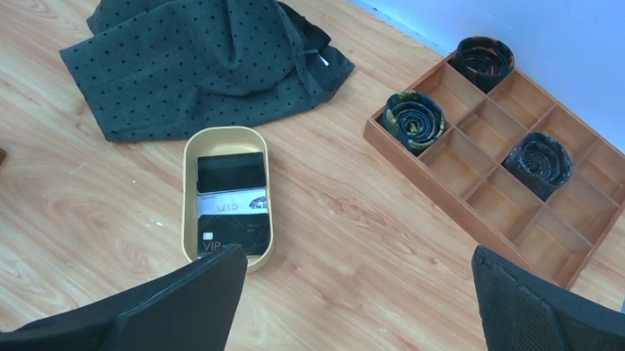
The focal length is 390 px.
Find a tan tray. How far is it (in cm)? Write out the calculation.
Location: (546, 234)
Edges: (411, 85), (602, 239)
Span in pixels = sqrt((602 - 411)^2 + (239 - 85)^2) = 245 px
Physical span ≈ 34.4 cm
Distance = focal length * physical span / span in pixels = 390 * 34.4 / 245 = 54.8 cm
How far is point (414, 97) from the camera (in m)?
0.550
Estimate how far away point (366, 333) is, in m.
0.471
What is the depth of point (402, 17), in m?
0.685
